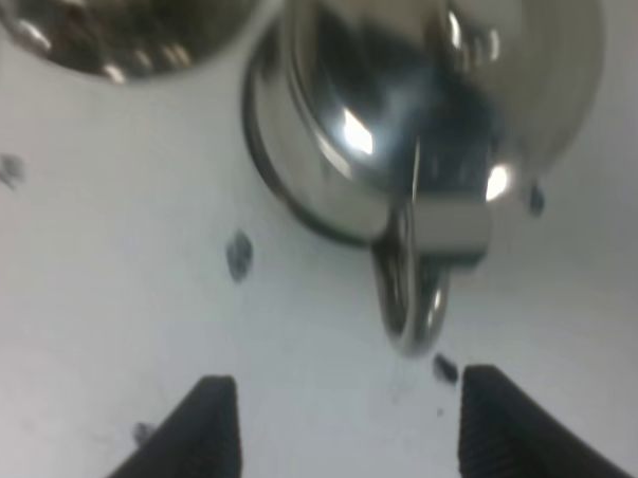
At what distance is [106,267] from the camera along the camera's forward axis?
0.740ft

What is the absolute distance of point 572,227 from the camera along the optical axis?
243 mm

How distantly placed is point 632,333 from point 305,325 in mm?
125

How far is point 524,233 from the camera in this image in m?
0.241

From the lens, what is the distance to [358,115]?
0.141m

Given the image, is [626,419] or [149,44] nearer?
[149,44]

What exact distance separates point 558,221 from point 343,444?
0.377ft

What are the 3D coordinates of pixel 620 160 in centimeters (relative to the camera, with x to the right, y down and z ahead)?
(11.4, -3.0, 24.5)

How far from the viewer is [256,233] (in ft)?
0.757

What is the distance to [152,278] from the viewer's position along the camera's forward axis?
227 mm

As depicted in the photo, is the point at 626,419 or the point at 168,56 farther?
the point at 626,419

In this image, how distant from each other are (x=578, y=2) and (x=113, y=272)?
196 mm

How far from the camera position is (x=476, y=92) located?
14.3 cm

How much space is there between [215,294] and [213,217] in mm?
28

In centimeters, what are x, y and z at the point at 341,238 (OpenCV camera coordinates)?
(0.8, 0.0, 23.4)

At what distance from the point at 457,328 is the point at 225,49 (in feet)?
0.430

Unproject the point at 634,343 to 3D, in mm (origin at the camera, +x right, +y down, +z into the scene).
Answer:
(120, 40, 247)

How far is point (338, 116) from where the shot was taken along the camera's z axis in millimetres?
143

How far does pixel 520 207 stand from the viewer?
0.790 ft
